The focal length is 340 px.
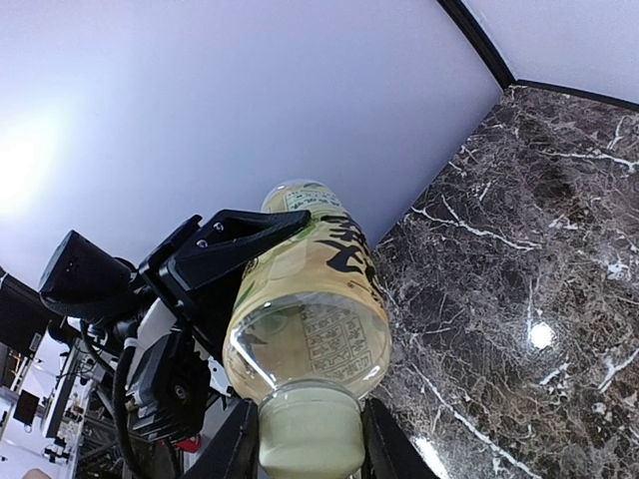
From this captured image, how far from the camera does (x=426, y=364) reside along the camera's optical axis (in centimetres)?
44.2

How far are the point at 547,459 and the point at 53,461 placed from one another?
3.868m

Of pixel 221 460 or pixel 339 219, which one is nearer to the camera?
pixel 221 460

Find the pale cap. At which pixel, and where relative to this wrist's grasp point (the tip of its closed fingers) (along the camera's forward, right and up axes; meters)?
(310, 433), offset (-0.014, 0.000, 0.001)

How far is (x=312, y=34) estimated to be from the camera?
0.515m

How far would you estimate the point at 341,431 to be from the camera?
0.081 meters

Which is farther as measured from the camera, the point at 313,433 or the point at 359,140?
the point at 359,140

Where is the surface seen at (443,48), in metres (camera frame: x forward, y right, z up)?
(0.569, 0.265, 0.380)

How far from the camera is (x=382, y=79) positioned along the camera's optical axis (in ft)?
1.886

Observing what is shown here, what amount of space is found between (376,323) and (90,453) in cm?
385.3

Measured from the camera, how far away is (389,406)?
0.449 metres

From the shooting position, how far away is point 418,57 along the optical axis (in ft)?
1.865

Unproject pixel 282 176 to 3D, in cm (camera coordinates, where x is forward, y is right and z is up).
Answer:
(61.6, -5.1, 11.7)

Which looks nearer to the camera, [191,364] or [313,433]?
[313,433]

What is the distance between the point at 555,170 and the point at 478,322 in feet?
0.852

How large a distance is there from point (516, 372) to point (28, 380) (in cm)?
426.4

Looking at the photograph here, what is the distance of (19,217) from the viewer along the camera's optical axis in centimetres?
51.4

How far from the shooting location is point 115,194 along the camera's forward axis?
55.4 centimetres
